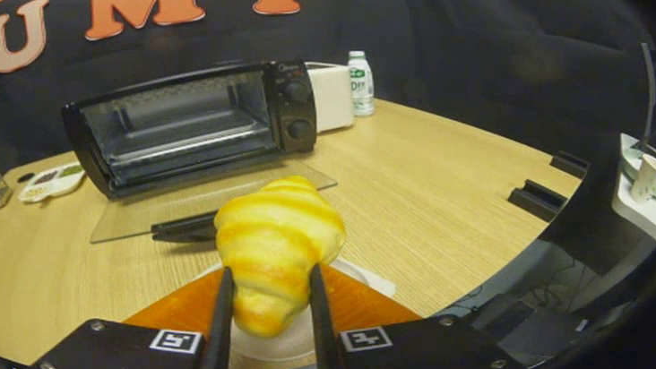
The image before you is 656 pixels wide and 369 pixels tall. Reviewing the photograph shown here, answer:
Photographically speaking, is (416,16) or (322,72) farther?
(416,16)

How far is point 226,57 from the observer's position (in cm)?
81.2

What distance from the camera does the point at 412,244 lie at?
283 mm

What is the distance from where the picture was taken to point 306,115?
415mm

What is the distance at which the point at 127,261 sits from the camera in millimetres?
240

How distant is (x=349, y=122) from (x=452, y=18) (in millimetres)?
748

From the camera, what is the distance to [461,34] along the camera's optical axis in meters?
0.844

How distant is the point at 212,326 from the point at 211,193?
0.311m

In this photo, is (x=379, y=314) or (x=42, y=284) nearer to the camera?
(x=379, y=314)

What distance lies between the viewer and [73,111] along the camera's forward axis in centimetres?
25.2

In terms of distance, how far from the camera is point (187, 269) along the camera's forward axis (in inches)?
9.67

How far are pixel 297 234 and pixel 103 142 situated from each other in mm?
366

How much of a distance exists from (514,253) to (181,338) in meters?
0.303

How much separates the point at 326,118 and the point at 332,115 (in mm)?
14

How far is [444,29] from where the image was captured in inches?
35.27

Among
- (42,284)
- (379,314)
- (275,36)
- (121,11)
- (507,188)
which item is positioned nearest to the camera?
(379,314)

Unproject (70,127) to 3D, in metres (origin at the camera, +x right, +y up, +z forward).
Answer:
(-0.318, 0.080, 0.256)

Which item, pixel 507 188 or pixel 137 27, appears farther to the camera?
pixel 137 27

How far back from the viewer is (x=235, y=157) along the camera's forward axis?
0.414 m

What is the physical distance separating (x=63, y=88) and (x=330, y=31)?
94.8 centimetres

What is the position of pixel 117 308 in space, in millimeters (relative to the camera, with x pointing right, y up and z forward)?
(-176, -132, 187)

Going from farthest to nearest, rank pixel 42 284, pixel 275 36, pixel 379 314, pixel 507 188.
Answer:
pixel 275 36 > pixel 507 188 > pixel 42 284 > pixel 379 314

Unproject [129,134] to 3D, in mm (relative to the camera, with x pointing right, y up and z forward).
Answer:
(-369, 106, 452)
